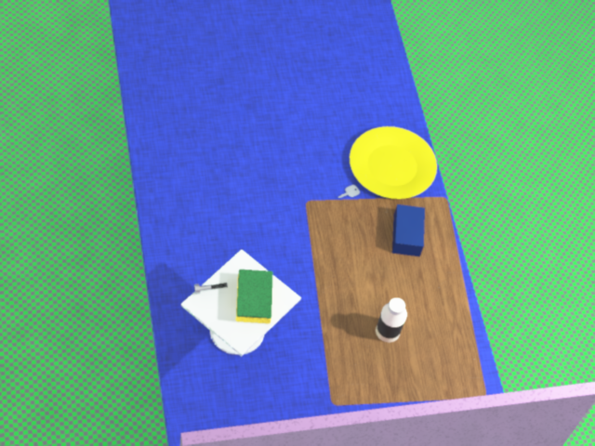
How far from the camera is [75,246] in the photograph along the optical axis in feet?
11.498

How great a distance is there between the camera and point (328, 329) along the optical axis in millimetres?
2476

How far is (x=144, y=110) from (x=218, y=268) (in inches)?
16.36

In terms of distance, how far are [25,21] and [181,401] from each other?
192.2cm

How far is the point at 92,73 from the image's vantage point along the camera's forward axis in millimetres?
3834

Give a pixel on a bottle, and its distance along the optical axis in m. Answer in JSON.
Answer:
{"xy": [391, 321], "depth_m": 2.411}

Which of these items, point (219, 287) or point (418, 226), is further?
point (418, 226)

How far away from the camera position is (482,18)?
13.549 feet

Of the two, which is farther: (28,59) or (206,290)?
(28,59)

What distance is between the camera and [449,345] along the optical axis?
8.156 feet

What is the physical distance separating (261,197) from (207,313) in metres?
0.378

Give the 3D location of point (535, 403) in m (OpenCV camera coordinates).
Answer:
(0.375, 0.285, 2.012)

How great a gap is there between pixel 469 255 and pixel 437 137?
420 mm

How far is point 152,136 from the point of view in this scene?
2.680 metres

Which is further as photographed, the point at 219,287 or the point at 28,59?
the point at 28,59

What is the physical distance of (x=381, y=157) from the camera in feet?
8.887

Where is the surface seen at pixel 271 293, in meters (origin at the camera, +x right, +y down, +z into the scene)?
(-0.048, 0.128, 2.338)

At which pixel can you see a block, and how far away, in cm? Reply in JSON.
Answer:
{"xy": [408, 230], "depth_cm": 257.1}

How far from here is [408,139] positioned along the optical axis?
8.964 ft
